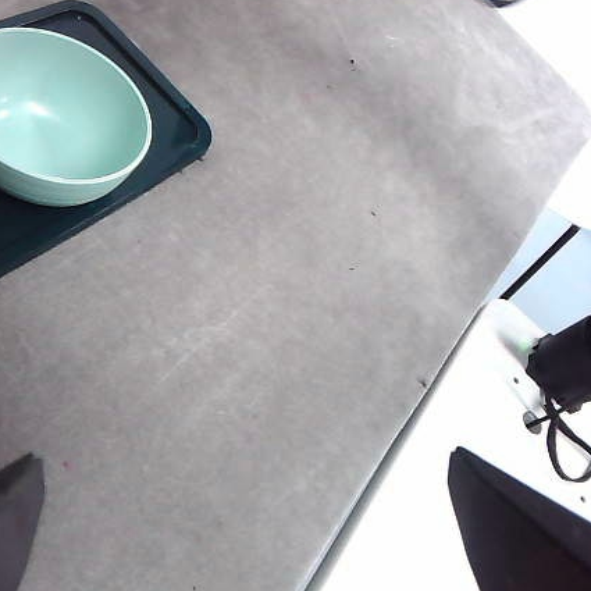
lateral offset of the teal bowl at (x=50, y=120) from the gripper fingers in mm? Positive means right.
-138

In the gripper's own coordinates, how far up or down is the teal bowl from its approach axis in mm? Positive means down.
-45

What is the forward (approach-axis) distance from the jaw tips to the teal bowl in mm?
355

